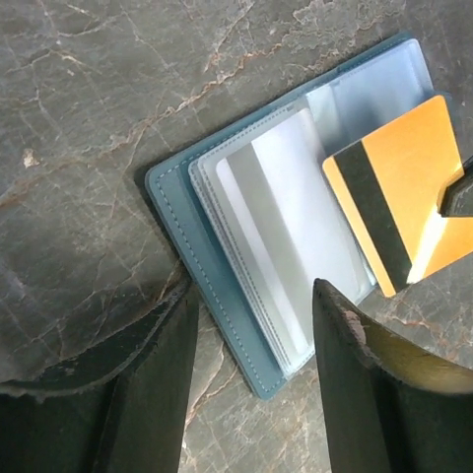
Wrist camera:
Q: How far is it from the fingertips to the tan-gold credit card?
A: around 0.079 m
